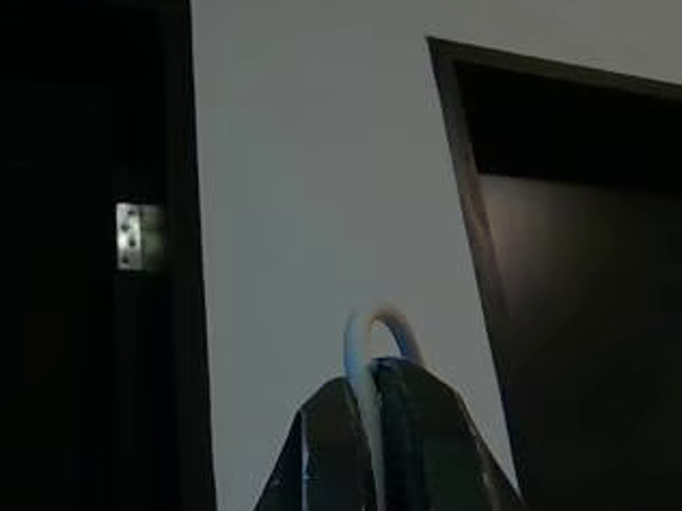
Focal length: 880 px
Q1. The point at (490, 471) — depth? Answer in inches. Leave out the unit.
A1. 3.3

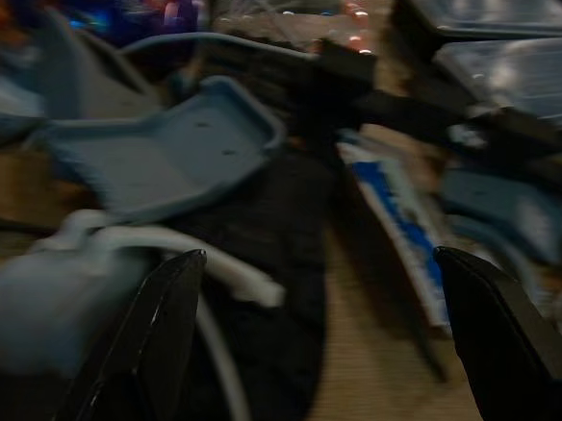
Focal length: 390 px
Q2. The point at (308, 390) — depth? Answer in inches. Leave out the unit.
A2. 6.3

